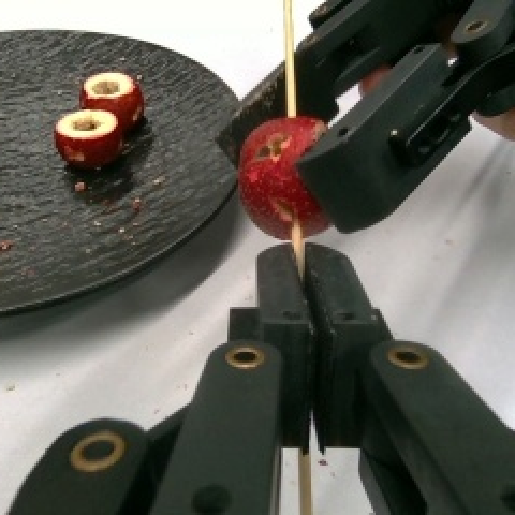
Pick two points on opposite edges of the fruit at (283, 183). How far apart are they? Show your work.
Actual size ≈ 2.5 cm
Opposite edges: (279, 120), (287, 240)
Size in pixels = sqrt((287 - 279)^2 + (240 - 120)^2) = 120 px
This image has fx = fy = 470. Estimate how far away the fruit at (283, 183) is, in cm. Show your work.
Depth = focal length * actual size / size in pixels = 470 * 2.5 / 120 = 9.8 cm
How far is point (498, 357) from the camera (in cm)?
17.1
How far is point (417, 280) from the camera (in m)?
0.194
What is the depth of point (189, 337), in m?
0.169
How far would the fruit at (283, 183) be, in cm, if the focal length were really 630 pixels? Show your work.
Depth = focal length * actual size / size in pixels = 630 * 2.5 / 120 = 13.1 cm
